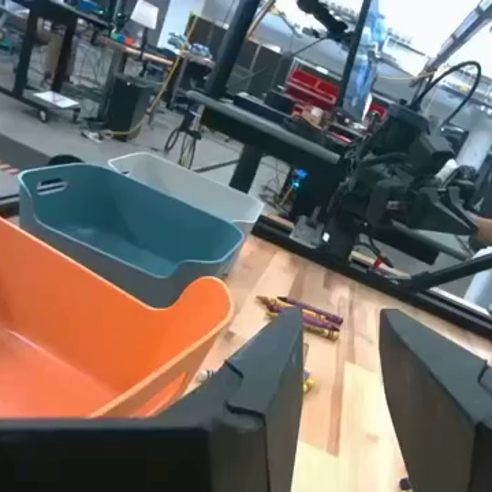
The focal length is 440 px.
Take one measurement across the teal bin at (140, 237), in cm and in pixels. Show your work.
True size ~ 18.8 cm
Edges: (21, 188), (216, 275)
Size in pixels = sqrt((216 - 21)**2 + (275 - 188)**2) = 214 px
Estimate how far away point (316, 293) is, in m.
0.645
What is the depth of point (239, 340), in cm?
44.9
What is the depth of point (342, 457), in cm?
35.6
